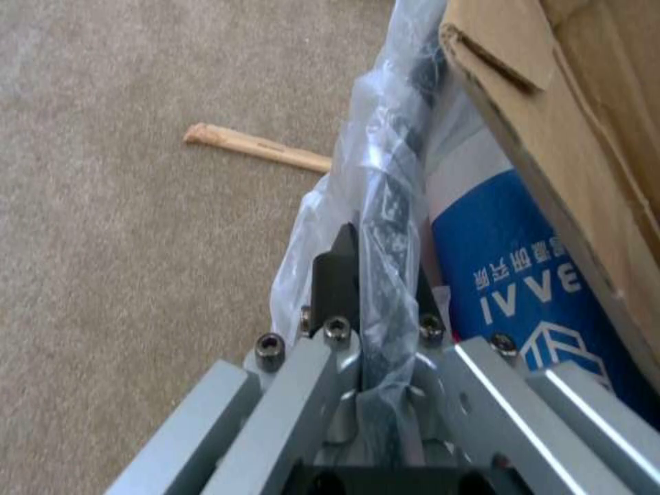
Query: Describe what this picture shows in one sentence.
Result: A metallic gripper is positioned over a dark, long object wrapped in clear plastic on a beige carpet, with a wooden stick on one side and a cardboard box and a blue-and-white printed item on the other.
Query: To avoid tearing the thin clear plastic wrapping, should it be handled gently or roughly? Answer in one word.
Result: Gently
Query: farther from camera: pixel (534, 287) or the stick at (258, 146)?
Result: That's the stick at (258, 146).
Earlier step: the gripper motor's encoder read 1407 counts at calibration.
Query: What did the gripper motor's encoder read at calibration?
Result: The encoder read 1407 counts at calibration.
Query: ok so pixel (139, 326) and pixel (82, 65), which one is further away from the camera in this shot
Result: Farther: pixel (82, 65)
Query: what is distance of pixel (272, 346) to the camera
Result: It's 0.098 metres away.
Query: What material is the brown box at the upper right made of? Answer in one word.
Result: Cardboard
